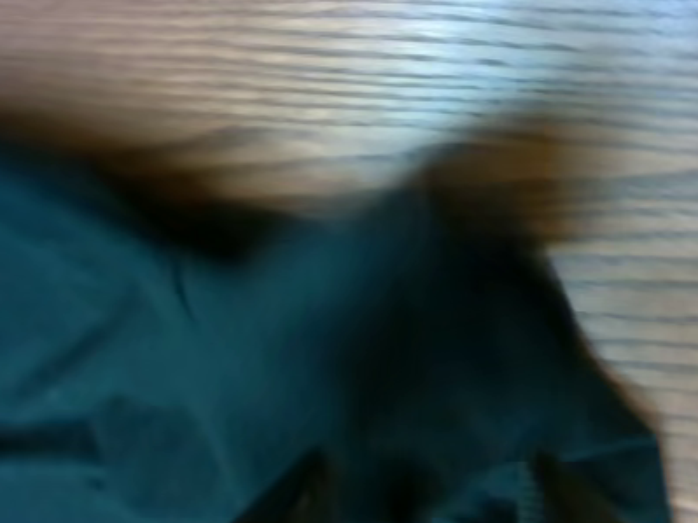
Lateral shift needed to align the end effector with the black fabric at (114, 371), in mm?

left by 142

How far must you still advance to be level with the black fabric at (114, 371), in mm?

141

